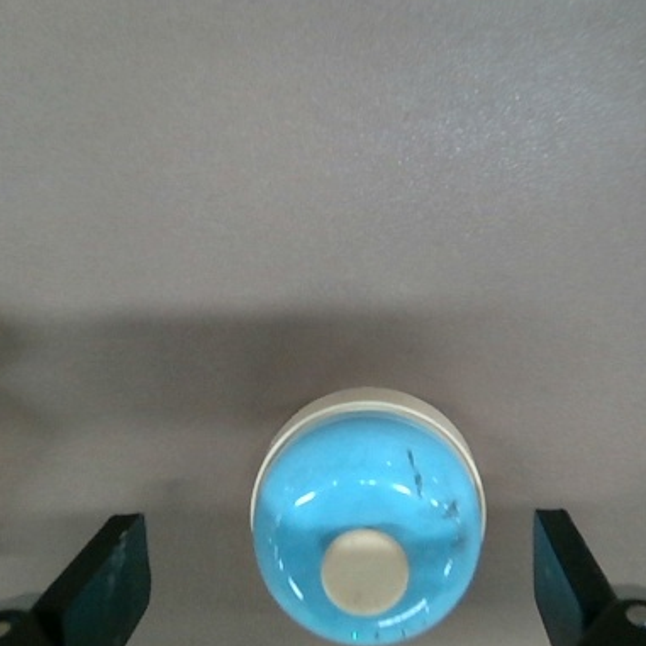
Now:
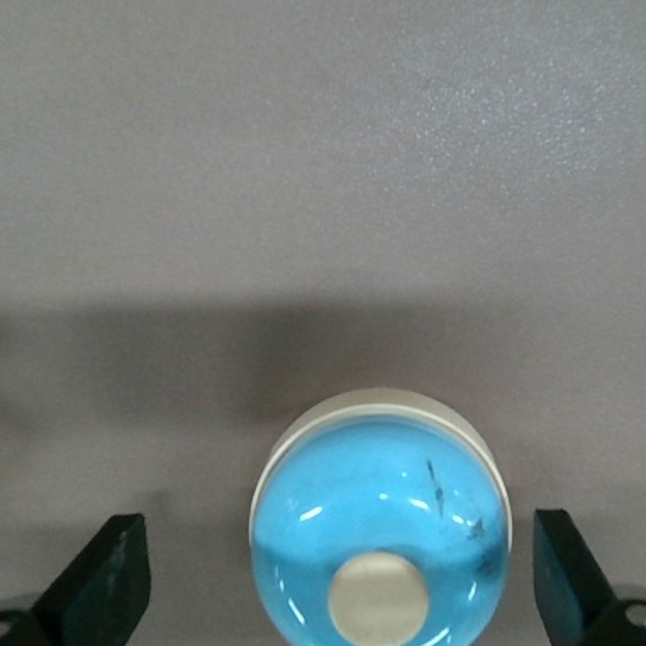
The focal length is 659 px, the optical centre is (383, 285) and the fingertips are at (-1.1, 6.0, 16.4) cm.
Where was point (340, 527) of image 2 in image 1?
[331, 510]
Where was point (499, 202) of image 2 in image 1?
[472, 221]
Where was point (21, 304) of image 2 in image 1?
[44, 315]
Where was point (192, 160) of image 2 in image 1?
[197, 184]
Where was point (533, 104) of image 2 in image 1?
[501, 133]
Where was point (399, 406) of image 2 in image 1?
[384, 403]
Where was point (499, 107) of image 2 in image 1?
[471, 136]
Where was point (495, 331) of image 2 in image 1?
[471, 336]
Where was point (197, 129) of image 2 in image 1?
[202, 157]
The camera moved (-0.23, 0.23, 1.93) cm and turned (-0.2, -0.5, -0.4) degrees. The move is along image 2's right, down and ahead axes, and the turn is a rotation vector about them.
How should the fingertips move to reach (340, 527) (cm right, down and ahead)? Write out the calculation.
In image 1: (331, 510)
Lens distortion: small
With the camera's turn undone = (331, 510) rotated by (0.2, 0.5, 0.4) degrees = (335, 507)
Shift in y = 507 - 527 = -20 px
Pixels from centre = 507 - 285 = 222 px
Depth = (focal length * move down - pixels from centre * move ahead) / shift = (659 * 0.23 - 222 * 1.93) / (-20) = (151.57 - 428.46) / (-20) = -276.89 / (-20) = 13.8 cm
Right of the camera = (x - centre x) * depth / focal length = (340 - 383) * 13.8 / 659 = -0.9 cm
Down from the camera = (y - centre y) * depth / focal length = (527 - 285) * 13.8 / 659 = 5.1 cm
From the fingertips = (right, down, depth) - fingertips = (-0.9, 5.1, 13.8) - (-1.1, 6.0, 16.4) = (0.2, -0.9, -2.6) cm
Between the fingers? maybe
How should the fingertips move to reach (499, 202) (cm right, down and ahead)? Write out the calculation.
In image 1: (472, 221)
Lens distortion: small
With the camera's turn undone = (472, 221) rotated by (0.2, 0.5, 0.4) degrees = (478, 219)
Shift in x = 478 - 499 = -21 px
Pixels from centre = 478 - 383 = 95 px
Depth = (focal length * move right - pixels from centre * move ahead) / shift = (659 * (-0.23) - 95 * 1.93) / (-21) = (-151.57 - 183.35) / (-21) = -334.92 / (-21) = 15.9 cm
Right of the camera = (x - centre x) * depth / focal length = (499 - 383) * 15.9 / 659 = 2.8 cm
Down from the camera = (y - centre y) * depth / focal length = (202 - 285) * 15.9 / 659 = -2.0 cm
From the fingertips = (right, down, depth) - fingertips = (2.8, -2.0, 15.9) - (-1.1, 6.0, 16.4) = (3.9, -8.0, -0.5) cm
Between the fingers? no
